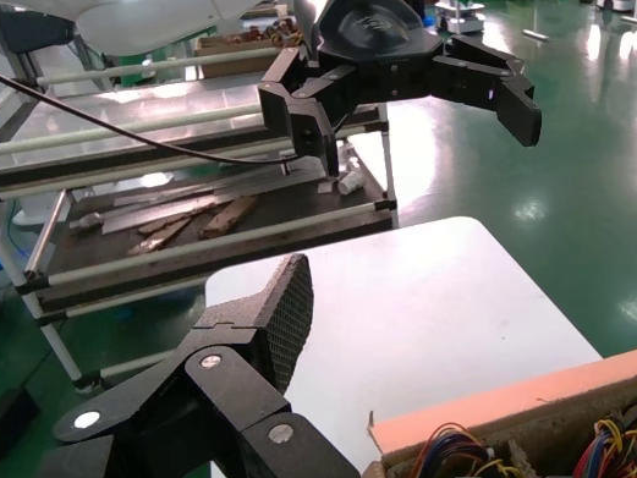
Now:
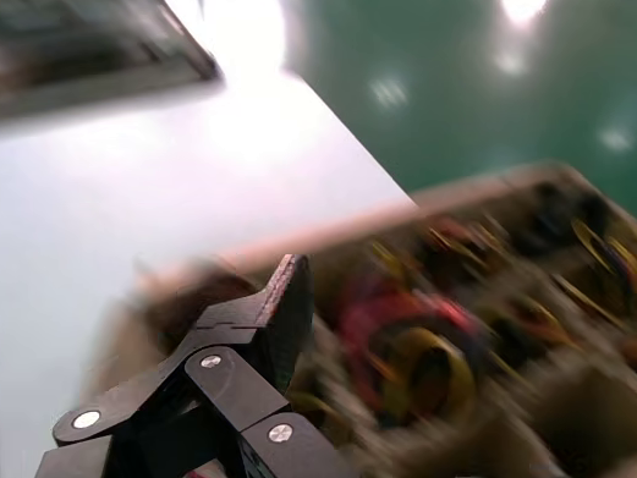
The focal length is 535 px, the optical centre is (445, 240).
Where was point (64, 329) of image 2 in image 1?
hidden
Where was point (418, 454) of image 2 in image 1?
out of view
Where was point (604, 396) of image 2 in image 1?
out of view
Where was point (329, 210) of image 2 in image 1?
[497, 341]
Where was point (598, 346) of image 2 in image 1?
out of view
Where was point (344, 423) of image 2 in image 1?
out of view
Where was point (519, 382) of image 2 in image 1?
out of view
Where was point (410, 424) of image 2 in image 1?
out of view
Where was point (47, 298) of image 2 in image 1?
hidden
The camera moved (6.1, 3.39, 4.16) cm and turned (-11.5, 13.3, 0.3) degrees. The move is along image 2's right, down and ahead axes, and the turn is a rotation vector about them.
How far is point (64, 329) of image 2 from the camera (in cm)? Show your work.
Same point in image 1: hidden, so can't triangulate
Depth by eye ≈ 64.2 cm
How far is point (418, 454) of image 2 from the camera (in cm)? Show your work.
Same point in image 1: out of view, so can't triangulate
Depth by eye ≈ 32.9 cm
